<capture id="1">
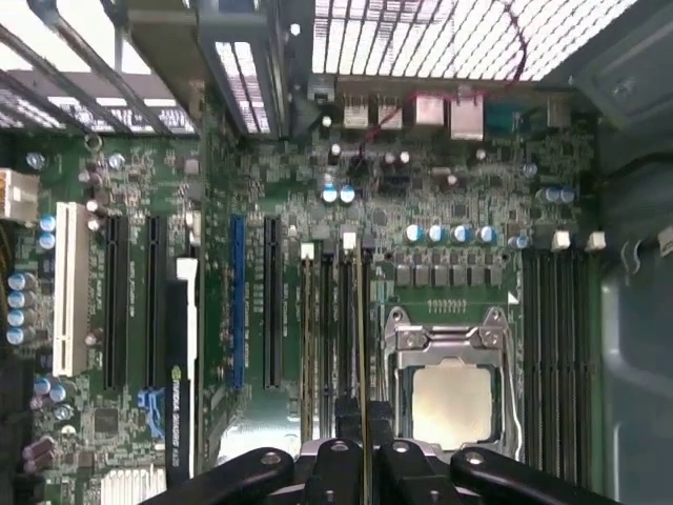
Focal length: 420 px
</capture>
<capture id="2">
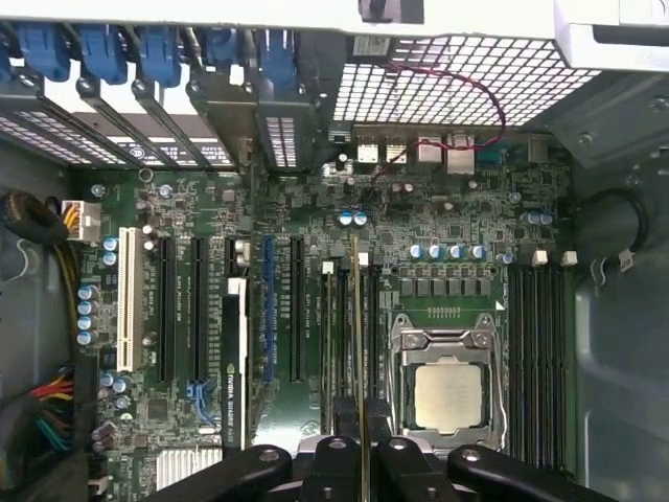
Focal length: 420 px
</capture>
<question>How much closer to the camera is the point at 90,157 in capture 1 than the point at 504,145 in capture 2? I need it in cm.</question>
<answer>4.6 centimetres</answer>
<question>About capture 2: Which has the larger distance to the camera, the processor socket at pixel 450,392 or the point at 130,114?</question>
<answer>the processor socket at pixel 450,392</answer>
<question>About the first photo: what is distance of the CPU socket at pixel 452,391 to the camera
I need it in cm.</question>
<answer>approx. 22.3 centimetres</answer>
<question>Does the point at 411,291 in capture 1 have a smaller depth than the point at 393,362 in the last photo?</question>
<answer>yes</answer>
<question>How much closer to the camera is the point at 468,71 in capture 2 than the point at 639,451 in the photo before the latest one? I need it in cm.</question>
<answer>5.0 centimetres</answer>
